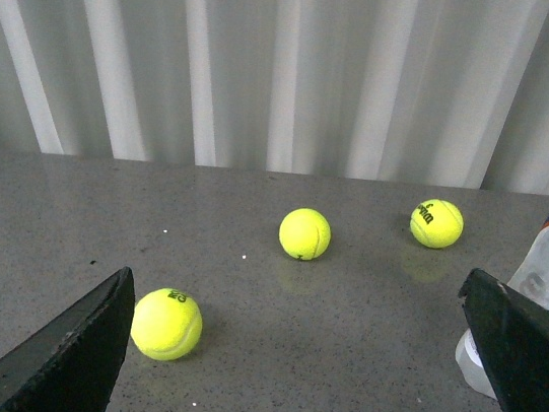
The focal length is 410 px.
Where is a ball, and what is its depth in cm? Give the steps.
Position in the image: (168, 324)
Edges: (166, 288), (166, 359)
Size in pixels = 359 - 288 = 71 px
True size ≈ 6.4 cm
Distance from the camera = focal length × true size / size in pixels = 410 × 6.4 / 71 = 37.0 cm
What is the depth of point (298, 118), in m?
0.68
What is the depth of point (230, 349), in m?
0.41
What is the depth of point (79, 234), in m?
0.55
